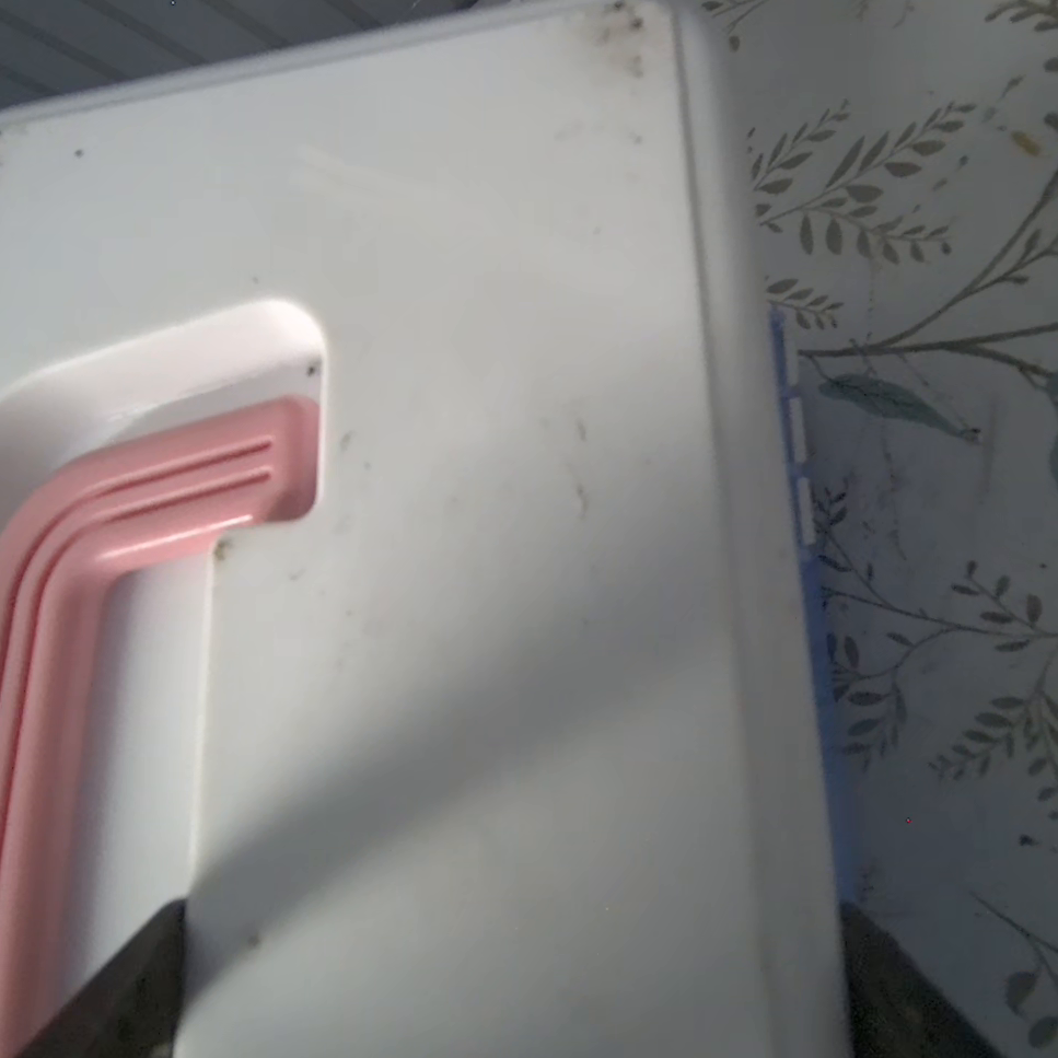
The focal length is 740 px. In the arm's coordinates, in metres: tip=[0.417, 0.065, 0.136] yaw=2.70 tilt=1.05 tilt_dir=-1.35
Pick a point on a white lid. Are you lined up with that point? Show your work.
White lid: at (471, 592)
Going straight down, the gripper lands at: (507, 946)
Offset right in the picture ≈ 0.012 m (as if seen from straight overhead; perspective puts the point's pixel left of the landing spot)
Offset up in the picture ≈ 0.039 m
Picture right, in the arm's axes = (cos(yaw), sin(yaw)) = (cos(2.70), sin(2.70)) = (-0.904, 0.427)
Picture up, in the arm's axes = (-sin(yaw), cos(yaw)) = (-0.427, -0.904)
Move = offset right · picture right + offset up · picture up = 0.012 · (-0.904, 0.427) + 0.039 · (-0.427, -0.904) = (-0.028, -0.030) m
New position = tip + move = (0.417, 0.065) + (-0.028, -0.030) = (0.389, 0.035) m
Distance to move = √((-0.028)² + (-0.030)²) = 0.041 m
Lined up (within 0.02 m)? 0.041 ≥ 0.02, so no
